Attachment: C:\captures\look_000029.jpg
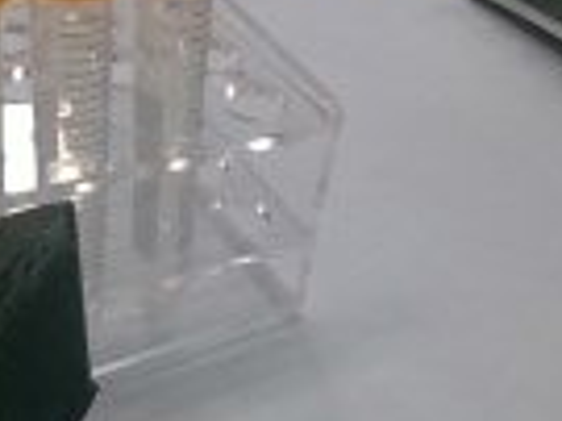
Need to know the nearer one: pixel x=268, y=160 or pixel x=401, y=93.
pixel x=268, y=160

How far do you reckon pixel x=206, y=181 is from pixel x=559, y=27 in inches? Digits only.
9.6

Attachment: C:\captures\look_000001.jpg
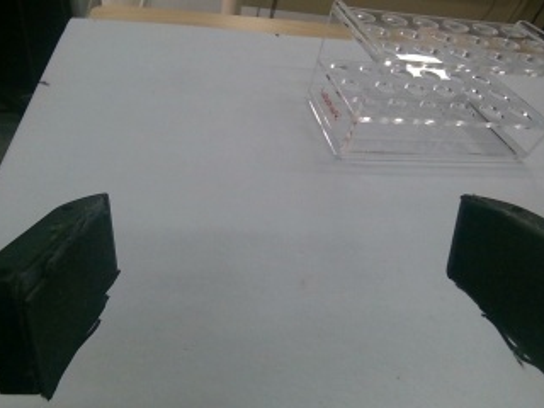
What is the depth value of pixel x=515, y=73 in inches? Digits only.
9.3

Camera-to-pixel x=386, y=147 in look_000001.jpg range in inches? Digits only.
10.7

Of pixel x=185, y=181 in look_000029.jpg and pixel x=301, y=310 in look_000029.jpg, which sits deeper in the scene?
pixel x=301, y=310 in look_000029.jpg

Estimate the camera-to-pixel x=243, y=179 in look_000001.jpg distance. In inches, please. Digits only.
8.7

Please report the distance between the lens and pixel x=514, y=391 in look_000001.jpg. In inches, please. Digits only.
6.3

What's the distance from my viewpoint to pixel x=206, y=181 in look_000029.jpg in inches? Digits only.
9.6

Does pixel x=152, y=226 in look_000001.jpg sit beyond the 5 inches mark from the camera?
yes

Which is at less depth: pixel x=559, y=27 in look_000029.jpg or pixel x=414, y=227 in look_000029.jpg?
pixel x=414, y=227 in look_000029.jpg

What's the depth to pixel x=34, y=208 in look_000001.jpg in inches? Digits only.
6.9

